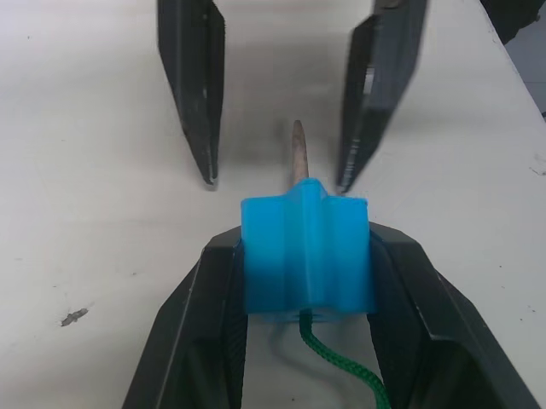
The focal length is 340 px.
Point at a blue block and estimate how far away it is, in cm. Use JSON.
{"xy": [305, 236], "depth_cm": 7.5}
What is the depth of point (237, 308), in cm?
7.0
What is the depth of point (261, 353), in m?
0.09
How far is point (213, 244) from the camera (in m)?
0.08
